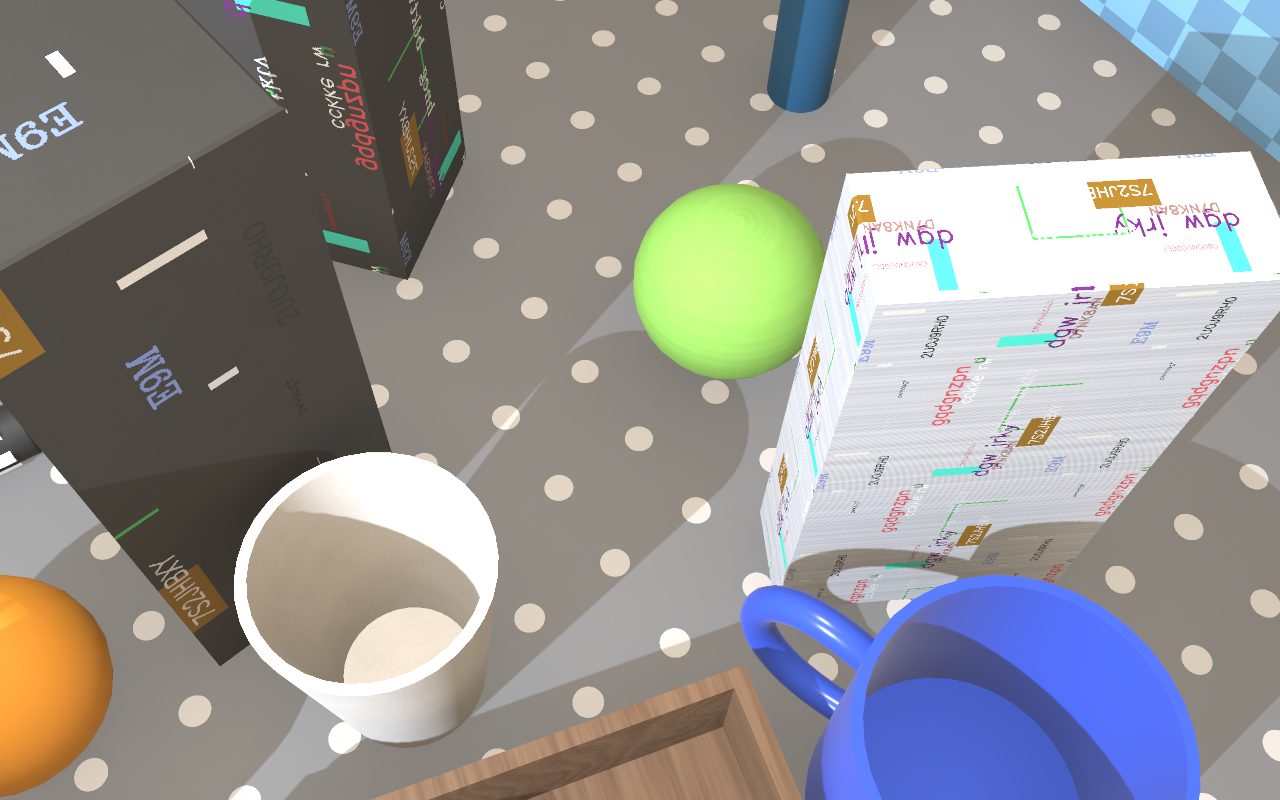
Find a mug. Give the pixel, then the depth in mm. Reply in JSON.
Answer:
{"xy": [983, 697], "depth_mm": 385}

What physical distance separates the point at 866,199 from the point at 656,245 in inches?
5.83

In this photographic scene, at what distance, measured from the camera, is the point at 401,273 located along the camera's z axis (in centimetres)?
46.0

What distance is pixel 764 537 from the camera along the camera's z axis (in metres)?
0.413

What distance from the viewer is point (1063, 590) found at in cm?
32.2

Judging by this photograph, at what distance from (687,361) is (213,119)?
203 millimetres

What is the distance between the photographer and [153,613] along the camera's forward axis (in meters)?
0.396

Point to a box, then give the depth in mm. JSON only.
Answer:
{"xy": [1007, 362], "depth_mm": 278}

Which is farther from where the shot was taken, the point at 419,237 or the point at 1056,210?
the point at 419,237

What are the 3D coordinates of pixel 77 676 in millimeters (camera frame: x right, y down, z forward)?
(-155, 76, 343)

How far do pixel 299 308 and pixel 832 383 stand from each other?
0.417 ft

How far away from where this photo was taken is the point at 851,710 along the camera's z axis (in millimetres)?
305

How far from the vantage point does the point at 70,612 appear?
1.156 ft

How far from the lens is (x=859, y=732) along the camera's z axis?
0.302 metres

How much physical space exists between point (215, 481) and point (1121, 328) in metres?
0.220

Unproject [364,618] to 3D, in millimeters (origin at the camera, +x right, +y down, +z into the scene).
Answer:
(-86, 68, 388)

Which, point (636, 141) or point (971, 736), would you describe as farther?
point (636, 141)

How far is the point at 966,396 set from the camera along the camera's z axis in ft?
0.951

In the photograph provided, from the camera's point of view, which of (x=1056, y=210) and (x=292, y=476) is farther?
(x=292, y=476)
